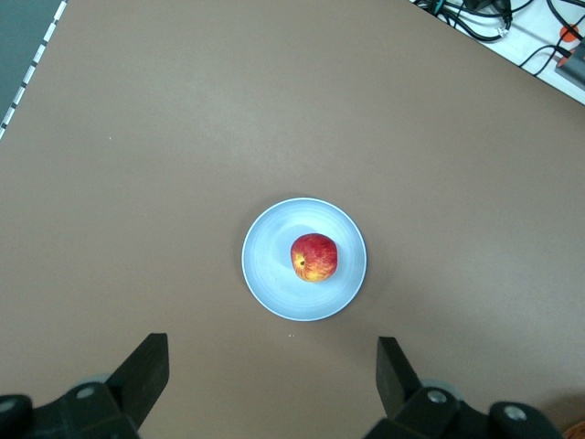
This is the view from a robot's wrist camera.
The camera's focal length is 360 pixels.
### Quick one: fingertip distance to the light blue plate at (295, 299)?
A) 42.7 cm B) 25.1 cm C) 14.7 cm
A) 42.7 cm

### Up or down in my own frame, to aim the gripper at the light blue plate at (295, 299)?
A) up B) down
B) down

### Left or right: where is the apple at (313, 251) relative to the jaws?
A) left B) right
B) right

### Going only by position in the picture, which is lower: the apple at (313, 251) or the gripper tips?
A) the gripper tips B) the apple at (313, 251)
A) the gripper tips

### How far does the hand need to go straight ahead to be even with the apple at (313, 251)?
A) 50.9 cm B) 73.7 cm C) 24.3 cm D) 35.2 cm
D) 35.2 cm

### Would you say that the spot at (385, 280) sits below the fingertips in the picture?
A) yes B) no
B) no

